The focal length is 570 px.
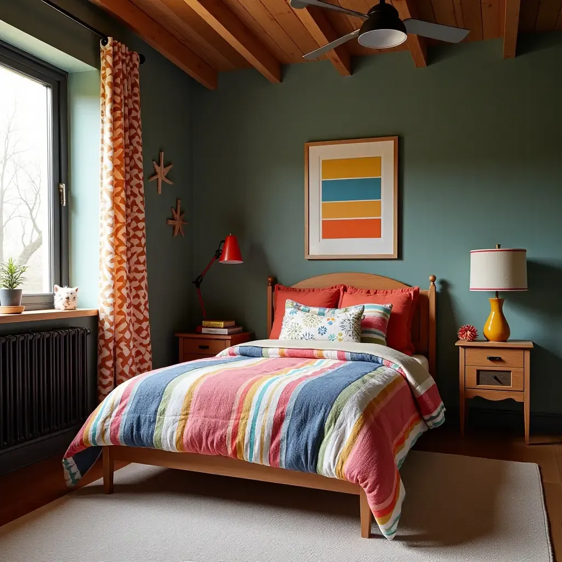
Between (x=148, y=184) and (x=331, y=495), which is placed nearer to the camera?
(x=331, y=495)

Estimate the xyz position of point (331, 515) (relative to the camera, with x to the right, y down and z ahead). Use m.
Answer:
(0.21, 0.99, 2.42)

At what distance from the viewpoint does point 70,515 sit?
7.88 ft

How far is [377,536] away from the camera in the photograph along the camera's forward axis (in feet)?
7.30

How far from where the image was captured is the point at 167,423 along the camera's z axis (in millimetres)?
2512

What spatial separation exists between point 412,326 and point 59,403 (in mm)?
2393

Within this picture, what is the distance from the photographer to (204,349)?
4.27 meters

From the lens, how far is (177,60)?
13.4ft

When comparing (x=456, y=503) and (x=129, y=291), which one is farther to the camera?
(x=129, y=291)

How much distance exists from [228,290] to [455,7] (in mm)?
2563

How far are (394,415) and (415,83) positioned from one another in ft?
8.68

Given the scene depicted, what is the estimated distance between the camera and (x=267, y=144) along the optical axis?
4.55 metres

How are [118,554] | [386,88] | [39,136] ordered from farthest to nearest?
[386,88] > [39,136] > [118,554]

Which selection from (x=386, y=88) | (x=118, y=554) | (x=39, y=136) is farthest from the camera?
(x=386, y=88)

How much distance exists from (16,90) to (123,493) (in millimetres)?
2384

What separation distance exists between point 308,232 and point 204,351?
3.93 ft

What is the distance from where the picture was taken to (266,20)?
3.70 metres

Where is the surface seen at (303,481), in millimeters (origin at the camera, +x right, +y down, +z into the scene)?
(94, 823, 2352)

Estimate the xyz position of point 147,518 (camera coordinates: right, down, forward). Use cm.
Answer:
(-55, 99, 238)

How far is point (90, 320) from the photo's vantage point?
11.6 feet

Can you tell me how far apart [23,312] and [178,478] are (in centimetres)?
128

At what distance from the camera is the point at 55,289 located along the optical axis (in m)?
3.55

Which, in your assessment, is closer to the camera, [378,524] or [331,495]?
[378,524]
